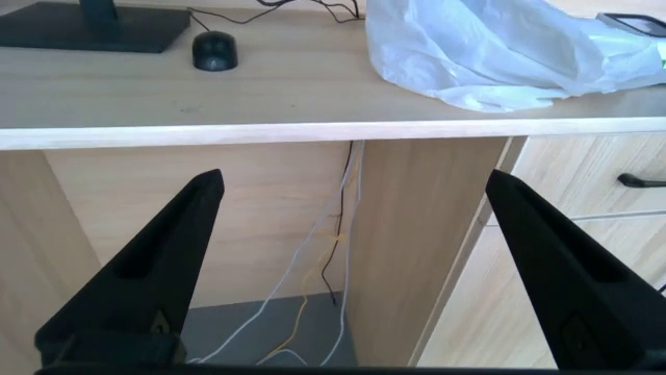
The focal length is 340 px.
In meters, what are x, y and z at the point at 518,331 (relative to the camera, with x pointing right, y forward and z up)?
(0.375, 0.660, -0.267)

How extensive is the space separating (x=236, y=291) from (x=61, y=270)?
18.98 inches

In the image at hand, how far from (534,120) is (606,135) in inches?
4.26

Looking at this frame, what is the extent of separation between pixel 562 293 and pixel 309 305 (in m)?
1.106

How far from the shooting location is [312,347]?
3.470ft

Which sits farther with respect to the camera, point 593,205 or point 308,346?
point 308,346

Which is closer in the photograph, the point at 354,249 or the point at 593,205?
the point at 593,205

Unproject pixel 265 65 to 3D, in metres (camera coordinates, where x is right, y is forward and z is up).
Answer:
(-0.076, 0.406, 0.158)

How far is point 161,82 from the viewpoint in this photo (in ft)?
1.135

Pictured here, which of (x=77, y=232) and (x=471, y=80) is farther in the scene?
(x=77, y=232)

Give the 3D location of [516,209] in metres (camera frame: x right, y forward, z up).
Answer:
(0.061, 0.109, -0.004)

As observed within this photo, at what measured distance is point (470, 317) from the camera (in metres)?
0.580

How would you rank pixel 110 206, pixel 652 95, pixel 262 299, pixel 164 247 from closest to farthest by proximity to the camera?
pixel 164 247
pixel 652 95
pixel 110 206
pixel 262 299

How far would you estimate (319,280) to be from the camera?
1.138 meters

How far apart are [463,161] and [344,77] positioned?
0.651 ft

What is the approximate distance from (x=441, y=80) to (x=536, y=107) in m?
0.106

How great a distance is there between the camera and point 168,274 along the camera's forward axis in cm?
8.6

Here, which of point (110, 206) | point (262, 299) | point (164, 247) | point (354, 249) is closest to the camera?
point (164, 247)

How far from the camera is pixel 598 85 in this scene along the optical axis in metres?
0.319

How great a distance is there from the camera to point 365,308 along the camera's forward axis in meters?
0.933

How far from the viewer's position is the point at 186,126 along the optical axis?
286 millimetres

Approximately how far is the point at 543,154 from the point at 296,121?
10.98 inches

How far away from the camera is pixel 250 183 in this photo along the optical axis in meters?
0.858
